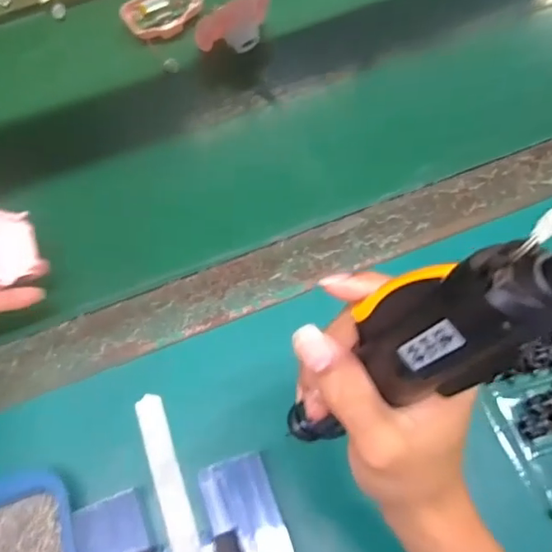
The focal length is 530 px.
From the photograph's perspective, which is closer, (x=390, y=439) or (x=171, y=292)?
(x=390, y=439)

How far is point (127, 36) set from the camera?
555 mm

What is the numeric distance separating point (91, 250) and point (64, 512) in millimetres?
251

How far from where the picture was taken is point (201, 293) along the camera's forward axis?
42.7 cm

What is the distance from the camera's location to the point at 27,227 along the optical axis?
1.281 ft

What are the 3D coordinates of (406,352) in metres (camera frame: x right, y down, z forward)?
(0.047, 0.028, 0.213)

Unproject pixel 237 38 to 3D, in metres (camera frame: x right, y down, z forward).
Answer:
(-0.043, -0.250, 0.554)

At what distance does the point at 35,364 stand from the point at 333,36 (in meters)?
0.428

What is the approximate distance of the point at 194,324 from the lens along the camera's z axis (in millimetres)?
415

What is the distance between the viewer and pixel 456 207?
0.476 m

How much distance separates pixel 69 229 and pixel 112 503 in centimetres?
26.4

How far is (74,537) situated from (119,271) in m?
0.256

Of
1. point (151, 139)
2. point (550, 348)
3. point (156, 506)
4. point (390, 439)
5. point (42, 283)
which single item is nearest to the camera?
point (390, 439)

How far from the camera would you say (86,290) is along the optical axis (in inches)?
19.49

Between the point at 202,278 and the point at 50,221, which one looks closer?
the point at 202,278

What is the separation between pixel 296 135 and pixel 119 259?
0.217 metres

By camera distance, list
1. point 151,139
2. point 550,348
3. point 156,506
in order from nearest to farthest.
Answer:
1. point 156,506
2. point 550,348
3. point 151,139

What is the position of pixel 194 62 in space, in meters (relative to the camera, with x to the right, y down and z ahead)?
(-0.089, -0.227, 0.551)

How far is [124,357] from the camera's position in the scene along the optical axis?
0.397 meters

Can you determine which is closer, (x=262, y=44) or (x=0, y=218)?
(x=0, y=218)

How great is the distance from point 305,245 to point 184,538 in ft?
0.774

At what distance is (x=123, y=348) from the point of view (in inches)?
15.73

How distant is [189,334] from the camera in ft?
1.354
